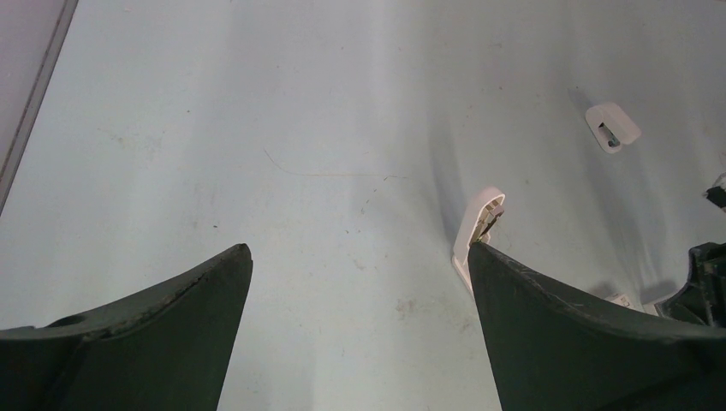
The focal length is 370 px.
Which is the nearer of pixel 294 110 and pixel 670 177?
pixel 294 110

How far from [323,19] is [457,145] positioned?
0.237 m

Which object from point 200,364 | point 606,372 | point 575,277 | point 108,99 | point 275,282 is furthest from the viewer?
point 575,277

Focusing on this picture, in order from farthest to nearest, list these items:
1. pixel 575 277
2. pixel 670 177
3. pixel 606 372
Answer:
1. pixel 670 177
2. pixel 575 277
3. pixel 606 372

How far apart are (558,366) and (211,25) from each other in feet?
1.627

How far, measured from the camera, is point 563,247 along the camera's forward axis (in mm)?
432

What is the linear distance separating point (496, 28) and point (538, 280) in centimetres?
51.7

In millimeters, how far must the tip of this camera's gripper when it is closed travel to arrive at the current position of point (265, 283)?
242

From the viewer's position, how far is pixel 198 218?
371mm

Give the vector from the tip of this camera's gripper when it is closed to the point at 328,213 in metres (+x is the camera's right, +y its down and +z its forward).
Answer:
(-0.038, -0.010, 0.246)

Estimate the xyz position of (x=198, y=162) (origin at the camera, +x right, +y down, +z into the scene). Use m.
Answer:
(-0.177, -0.047, 0.388)

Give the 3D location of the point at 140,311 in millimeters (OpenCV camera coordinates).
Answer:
(-49, 23, 80)

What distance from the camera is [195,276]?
0.339ft

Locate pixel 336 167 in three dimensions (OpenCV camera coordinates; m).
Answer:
(-0.032, -0.044, 0.413)

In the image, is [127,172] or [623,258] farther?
[623,258]

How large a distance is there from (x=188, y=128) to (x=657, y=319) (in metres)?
0.424

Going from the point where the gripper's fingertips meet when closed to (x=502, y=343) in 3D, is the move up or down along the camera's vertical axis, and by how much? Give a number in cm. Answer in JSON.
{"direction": "down", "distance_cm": 2.5}

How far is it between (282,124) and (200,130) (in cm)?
8.8

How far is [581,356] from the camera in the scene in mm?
72

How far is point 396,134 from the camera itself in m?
0.438

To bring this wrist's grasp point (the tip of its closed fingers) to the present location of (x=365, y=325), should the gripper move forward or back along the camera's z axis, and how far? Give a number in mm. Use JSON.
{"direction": "forward", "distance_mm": 219}

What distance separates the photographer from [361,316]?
0.370 meters

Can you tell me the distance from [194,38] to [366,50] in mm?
207

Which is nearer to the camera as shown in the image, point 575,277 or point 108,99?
point 108,99

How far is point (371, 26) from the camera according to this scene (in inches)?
18.92

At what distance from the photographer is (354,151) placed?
1.385 feet

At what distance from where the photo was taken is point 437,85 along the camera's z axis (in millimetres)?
471
